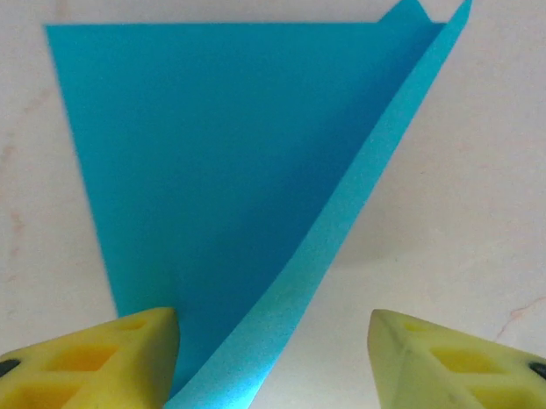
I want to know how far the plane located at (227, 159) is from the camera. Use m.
Somewhere near 0.092 m.
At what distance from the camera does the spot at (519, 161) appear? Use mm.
I'd estimate 101 mm.
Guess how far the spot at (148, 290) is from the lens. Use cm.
Roughly 10.5 cm from the viewpoint.
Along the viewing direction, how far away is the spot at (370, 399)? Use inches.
It's roughly 5.2 in from the lens.
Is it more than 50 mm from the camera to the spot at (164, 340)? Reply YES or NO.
YES
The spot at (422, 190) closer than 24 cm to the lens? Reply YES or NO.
YES
